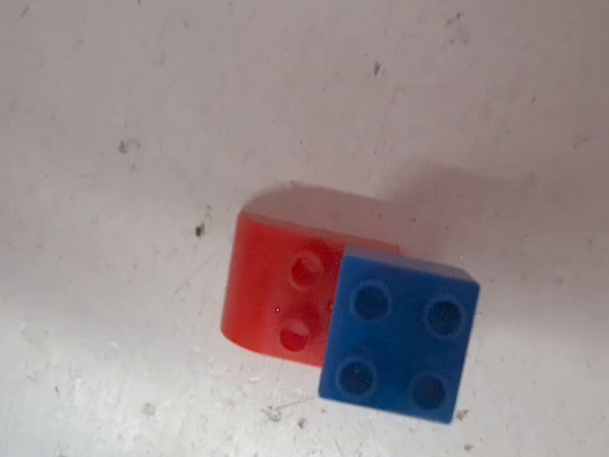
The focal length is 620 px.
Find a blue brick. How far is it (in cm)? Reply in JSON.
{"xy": [404, 302], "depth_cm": 13.9}
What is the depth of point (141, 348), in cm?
18.9
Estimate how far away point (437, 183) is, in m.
0.17
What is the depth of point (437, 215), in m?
0.18
